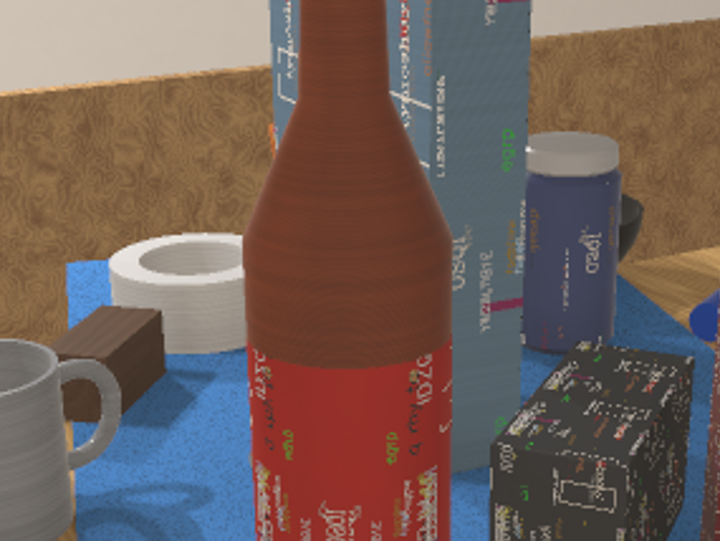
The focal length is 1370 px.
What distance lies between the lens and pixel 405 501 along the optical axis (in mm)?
490

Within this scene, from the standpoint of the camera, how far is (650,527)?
1.990ft

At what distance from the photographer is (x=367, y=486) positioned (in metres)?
0.48

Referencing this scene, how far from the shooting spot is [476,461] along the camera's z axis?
72.3 centimetres

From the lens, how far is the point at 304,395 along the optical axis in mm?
475

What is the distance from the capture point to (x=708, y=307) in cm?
89.0

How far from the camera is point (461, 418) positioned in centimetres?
71.1

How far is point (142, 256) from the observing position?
939 millimetres

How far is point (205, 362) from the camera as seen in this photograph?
876 mm
